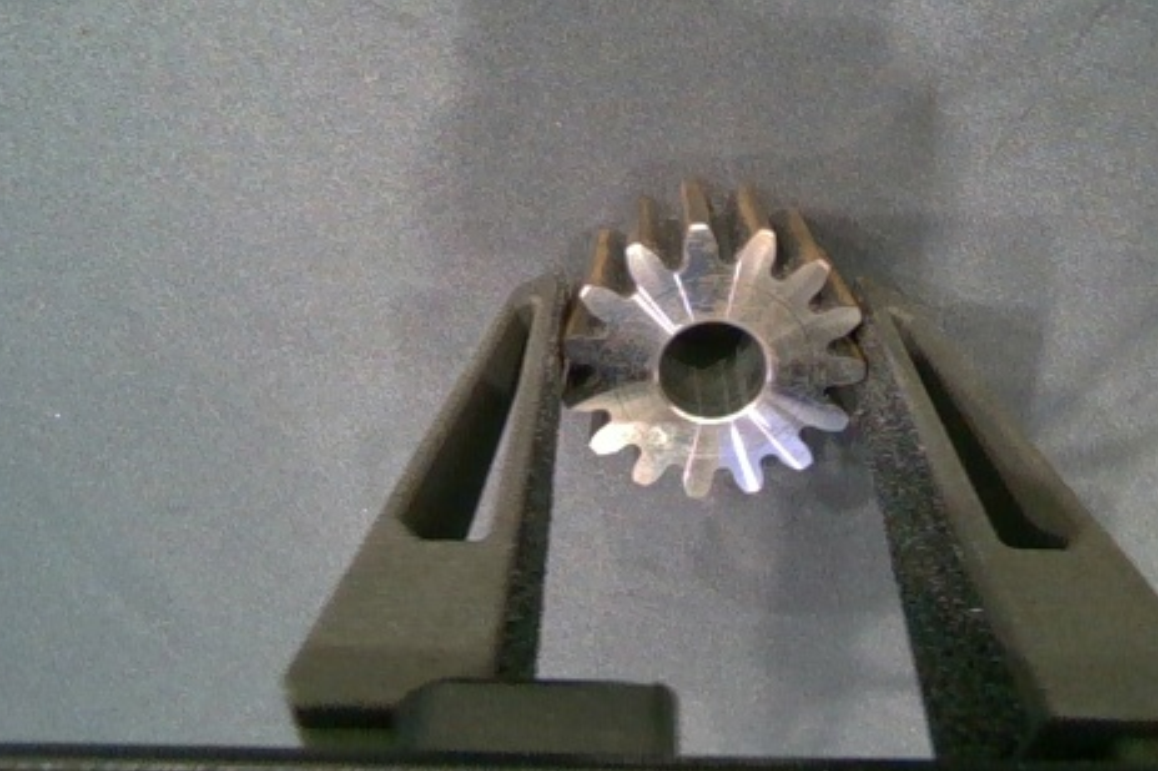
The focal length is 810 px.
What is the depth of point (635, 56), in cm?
12.1
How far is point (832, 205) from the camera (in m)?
0.130
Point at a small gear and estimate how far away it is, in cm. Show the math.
Position in the image: (707, 365)
Endpoints: (580, 299), (838, 385)
Apparent size = √((838 − 580)² + (385 − 299)²) = 272 px
Physical size ≈ 3.9 cm
Distance = focal length × physical size ÷ apparent size = 810 × 3.9 ÷ 272 = 11.6 cm
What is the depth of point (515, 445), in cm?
8.9
